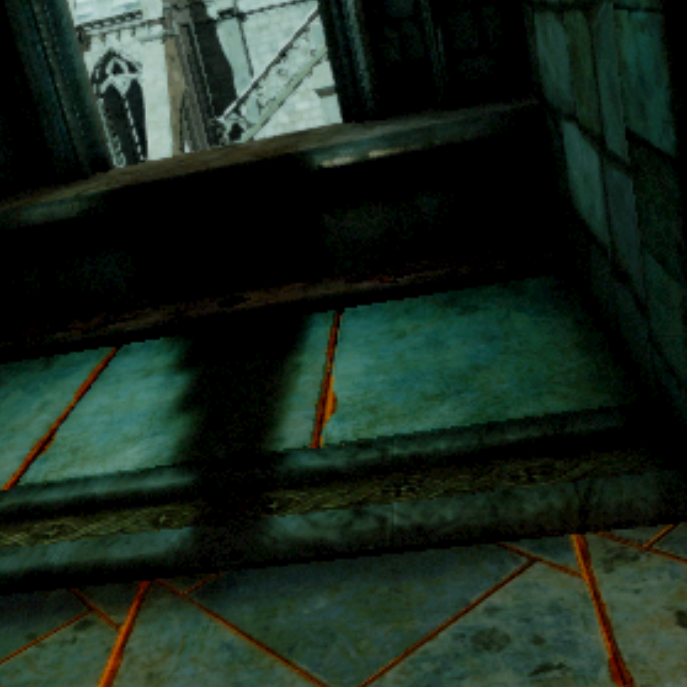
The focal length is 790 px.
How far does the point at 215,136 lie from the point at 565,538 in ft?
94.5

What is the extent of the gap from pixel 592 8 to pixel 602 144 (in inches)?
16.2

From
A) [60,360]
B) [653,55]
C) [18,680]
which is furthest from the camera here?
[60,360]

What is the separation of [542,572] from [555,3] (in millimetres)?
1812

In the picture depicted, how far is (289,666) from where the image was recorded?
6.11 ft

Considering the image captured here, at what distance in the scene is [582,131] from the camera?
258 cm

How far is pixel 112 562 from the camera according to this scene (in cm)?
224

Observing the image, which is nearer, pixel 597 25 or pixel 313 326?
pixel 597 25

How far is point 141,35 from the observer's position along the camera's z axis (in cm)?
2385

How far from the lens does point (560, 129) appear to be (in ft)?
9.91

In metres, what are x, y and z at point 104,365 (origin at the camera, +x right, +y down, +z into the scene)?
(-1.10, 0.08, 3.59)

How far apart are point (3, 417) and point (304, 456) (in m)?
1.46

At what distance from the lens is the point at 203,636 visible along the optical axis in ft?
6.54

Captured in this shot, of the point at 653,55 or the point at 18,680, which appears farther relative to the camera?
the point at 18,680

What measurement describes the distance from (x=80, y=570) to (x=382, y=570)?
32.9 inches

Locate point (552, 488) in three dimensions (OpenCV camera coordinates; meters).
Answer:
(0.53, 0.35, 2.17)

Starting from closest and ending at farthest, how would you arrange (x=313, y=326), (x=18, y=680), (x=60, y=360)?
(x=18, y=680)
(x=313, y=326)
(x=60, y=360)

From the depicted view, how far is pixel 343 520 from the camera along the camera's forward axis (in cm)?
221

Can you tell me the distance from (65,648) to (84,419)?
1177mm

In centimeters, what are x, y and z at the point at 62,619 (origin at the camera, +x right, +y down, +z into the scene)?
(-74, 69, 214)

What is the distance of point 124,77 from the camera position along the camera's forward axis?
25953 millimetres

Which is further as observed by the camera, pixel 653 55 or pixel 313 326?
pixel 313 326

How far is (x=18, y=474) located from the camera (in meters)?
2.83
